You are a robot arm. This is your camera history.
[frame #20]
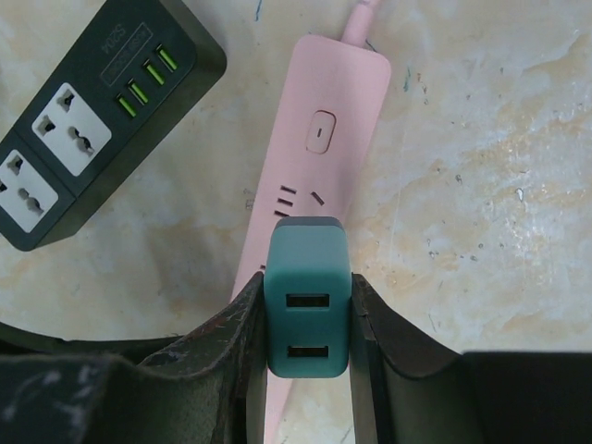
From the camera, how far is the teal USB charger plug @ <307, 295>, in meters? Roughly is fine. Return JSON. {"estimate_m": 0.12}
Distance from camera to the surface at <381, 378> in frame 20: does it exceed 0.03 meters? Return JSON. {"estimate": true}
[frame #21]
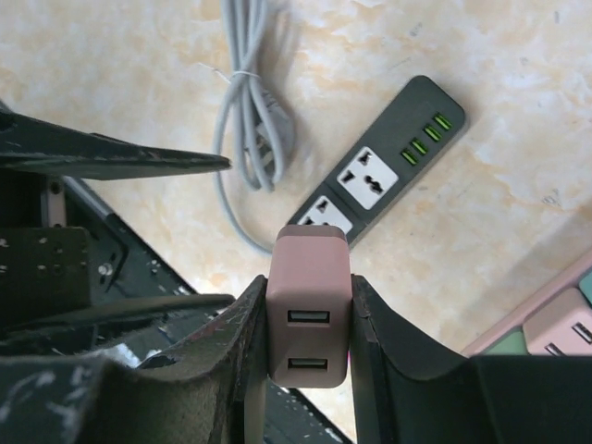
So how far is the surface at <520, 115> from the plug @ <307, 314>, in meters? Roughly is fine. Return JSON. {"estimate_m": 0.23}
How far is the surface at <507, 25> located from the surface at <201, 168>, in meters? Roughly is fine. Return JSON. {"estimate_m": 0.23}
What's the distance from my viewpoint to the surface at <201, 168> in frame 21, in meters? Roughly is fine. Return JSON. {"estimate_m": 0.18}
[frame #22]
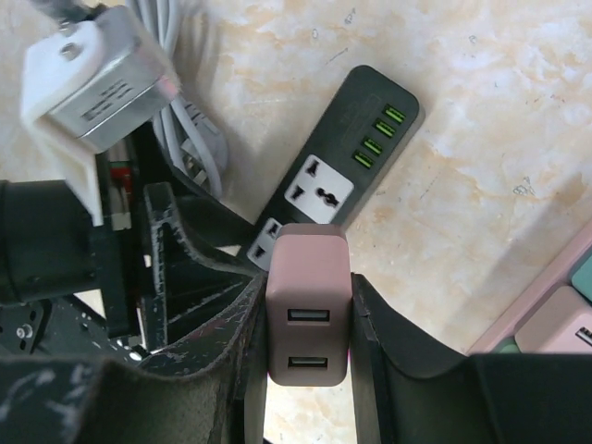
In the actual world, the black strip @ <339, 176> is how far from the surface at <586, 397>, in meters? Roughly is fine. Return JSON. {"estimate_m": 0.22}
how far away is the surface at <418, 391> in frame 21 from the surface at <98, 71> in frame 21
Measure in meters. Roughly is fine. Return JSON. {"estimate_m": 0.49}
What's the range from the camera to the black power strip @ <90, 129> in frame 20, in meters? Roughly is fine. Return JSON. {"estimate_m": 0.20}
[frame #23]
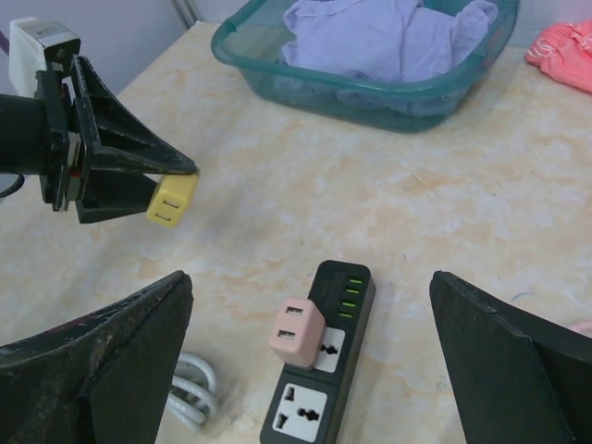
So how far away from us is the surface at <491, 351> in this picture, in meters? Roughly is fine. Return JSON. {"estimate_m": 0.10}
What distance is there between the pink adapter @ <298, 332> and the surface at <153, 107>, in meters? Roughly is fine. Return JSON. {"estimate_m": 0.51}
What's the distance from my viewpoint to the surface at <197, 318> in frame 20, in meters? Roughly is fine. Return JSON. {"estimate_m": 0.26}
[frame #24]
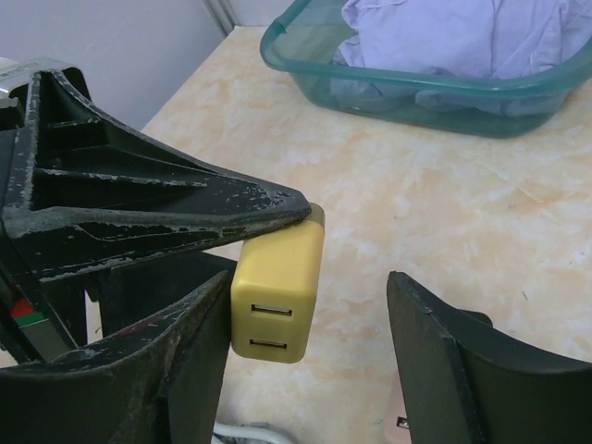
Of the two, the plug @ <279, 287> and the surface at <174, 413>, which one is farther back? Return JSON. {"estimate": "plug @ <279, 287>"}
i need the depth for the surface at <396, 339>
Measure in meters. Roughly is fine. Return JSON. {"estimate_m": 0.13}
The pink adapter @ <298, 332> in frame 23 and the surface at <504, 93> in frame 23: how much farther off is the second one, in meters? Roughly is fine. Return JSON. {"estimate_m": 0.18}
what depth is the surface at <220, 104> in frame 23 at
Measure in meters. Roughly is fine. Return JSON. {"estimate_m": 0.60}
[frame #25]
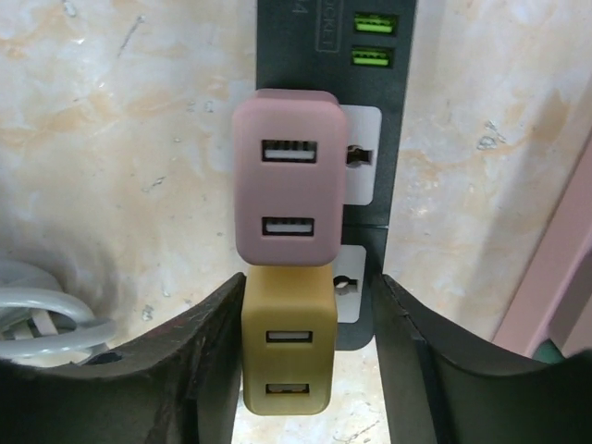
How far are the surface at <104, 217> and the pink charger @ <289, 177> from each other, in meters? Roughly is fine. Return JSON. {"estimate_m": 0.11}
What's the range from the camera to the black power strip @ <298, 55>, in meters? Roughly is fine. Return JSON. {"estimate_m": 0.12}
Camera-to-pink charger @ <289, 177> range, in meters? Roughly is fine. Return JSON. {"estimate_m": 0.10}
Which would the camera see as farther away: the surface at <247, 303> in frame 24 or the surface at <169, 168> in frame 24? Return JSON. {"estimate": "surface at <169, 168> in frame 24"}
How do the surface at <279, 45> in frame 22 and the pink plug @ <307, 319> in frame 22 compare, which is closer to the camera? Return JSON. {"estimate": "pink plug @ <307, 319> in frame 22"}
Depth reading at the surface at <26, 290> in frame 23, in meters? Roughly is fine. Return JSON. {"estimate_m": 0.49}
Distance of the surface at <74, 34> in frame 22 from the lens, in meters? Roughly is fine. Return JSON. {"estimate_m": 0.14}
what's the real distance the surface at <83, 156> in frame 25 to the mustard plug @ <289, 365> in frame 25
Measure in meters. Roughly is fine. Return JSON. {"estimate_m": 0.12}
